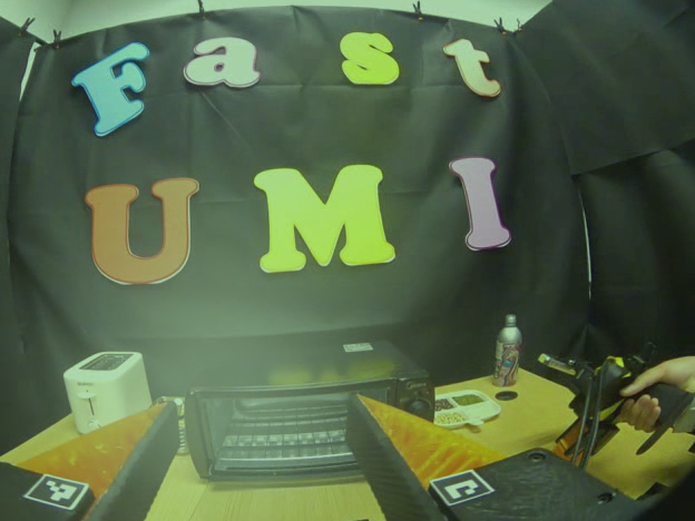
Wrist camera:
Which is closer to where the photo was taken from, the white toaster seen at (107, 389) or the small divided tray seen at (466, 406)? The white toaster is nearer.
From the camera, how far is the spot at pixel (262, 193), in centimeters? Maybe 82.2 centimetres.
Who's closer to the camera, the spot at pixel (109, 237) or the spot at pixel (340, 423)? The spot at pixel (340, 423) is the nearer one.
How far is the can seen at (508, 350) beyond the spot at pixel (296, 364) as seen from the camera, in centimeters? Approximately 19.0 centimetres.
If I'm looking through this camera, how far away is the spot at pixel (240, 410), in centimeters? 57.1 centimetres or so.
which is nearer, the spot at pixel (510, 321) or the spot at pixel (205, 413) The spot at pixel (205, 413) sits closer.
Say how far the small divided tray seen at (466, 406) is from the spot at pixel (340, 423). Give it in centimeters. Around 24.4 centimetres.
